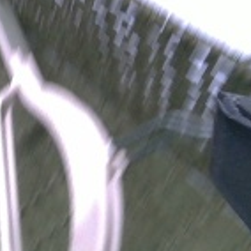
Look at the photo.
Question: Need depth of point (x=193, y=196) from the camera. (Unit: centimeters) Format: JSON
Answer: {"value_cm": 25.3}

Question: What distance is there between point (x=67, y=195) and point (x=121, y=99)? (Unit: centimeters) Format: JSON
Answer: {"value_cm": 7.5}

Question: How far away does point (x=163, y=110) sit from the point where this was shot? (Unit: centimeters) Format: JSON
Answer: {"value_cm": 23.7}

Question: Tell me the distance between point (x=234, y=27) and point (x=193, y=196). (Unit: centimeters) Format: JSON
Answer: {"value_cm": 14.7}

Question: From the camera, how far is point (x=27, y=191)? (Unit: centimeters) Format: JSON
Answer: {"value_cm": 25.3}

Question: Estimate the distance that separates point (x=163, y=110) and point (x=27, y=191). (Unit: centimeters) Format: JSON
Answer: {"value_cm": 10.3}

